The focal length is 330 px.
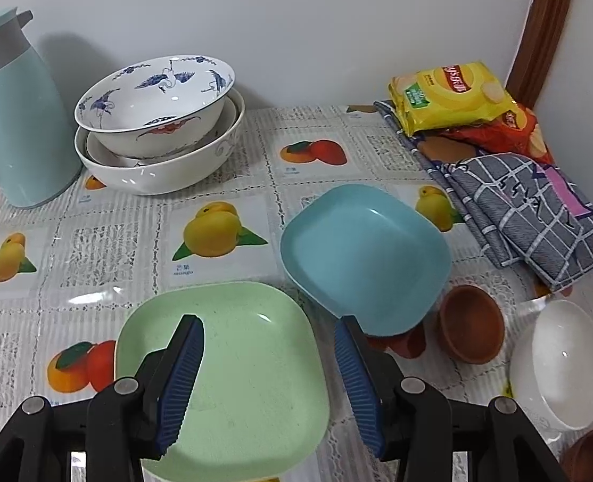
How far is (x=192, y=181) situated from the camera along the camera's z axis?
31.7cm

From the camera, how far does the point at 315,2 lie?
1.192 ft

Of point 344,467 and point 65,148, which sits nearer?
point 344,467

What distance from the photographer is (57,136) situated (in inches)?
11.68

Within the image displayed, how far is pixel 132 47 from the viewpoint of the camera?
339 mm

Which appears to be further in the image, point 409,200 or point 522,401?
point 409,200

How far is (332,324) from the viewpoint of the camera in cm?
26.6

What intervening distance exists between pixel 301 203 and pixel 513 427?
0.980ft

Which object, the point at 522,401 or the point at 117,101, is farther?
the point at 117,101

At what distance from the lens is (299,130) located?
1.413ft

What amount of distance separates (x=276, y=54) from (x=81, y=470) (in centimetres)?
52.8

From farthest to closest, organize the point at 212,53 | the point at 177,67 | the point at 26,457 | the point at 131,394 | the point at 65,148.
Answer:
the point at 212,53
the point at 177,67
the point at 65,148
the point at 131,394
the point at 26,457

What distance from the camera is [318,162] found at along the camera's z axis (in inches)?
15.37

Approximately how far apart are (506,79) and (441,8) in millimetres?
253

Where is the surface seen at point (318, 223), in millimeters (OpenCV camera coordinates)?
(21, -16, 315)

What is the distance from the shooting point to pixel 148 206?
0.33 meters

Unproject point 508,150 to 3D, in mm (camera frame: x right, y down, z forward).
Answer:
(329, -136, 415)

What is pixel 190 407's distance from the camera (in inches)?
8.17

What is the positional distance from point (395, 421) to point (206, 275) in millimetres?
233

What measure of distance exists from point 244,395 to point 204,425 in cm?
3.8

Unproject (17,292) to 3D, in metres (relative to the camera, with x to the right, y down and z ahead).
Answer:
(-0.282, 0.053, 0.241)

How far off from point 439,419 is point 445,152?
430mm

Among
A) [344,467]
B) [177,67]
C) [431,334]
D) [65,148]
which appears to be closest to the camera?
[344,467]
